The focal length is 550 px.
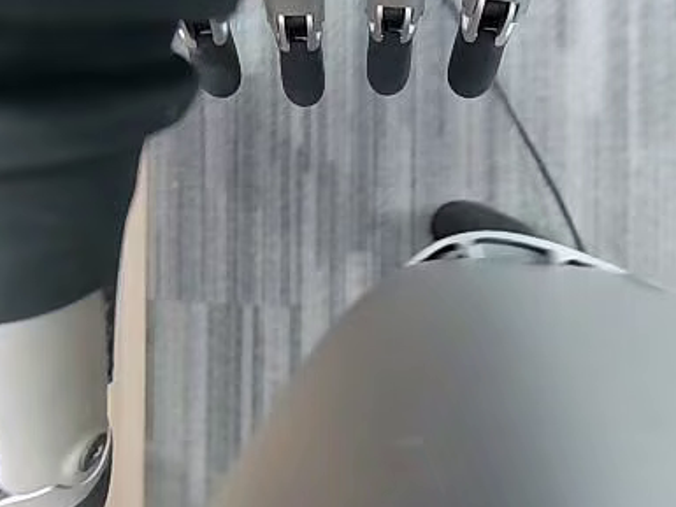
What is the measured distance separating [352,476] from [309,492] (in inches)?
0.47

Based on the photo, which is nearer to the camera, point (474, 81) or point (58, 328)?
point (58, 328)

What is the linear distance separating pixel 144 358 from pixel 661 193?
599 millimetres

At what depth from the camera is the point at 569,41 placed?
58.8cm

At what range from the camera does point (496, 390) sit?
171 mm

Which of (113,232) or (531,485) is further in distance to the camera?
(531,485)

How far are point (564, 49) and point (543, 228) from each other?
186mm

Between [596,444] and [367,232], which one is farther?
[367,232]

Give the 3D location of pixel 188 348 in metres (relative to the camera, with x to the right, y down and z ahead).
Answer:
(-0.184, 0.117, 0.680)

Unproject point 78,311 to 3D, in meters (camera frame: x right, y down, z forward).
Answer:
(-0.037, 0.008, 0.077)

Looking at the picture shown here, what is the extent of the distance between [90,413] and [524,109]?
58.0 centimetres

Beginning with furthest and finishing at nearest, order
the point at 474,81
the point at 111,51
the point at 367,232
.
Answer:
the point at 367,232 → the point at 474,81 → the point at 111,51

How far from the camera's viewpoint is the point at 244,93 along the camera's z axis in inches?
25.10

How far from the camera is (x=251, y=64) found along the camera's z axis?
63.5 cm

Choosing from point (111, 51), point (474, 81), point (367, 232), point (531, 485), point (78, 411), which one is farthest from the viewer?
point (367, 232)

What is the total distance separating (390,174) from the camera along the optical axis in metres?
0.62

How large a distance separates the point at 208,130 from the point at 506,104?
13.29 inches

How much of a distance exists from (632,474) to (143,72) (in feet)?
0.46

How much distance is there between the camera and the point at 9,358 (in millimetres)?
72

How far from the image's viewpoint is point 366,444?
16.3cm

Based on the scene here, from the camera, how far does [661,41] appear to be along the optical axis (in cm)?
57.6

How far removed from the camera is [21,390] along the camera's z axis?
77 millimetres

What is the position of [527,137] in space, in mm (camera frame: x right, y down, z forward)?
(198, -123, 601)
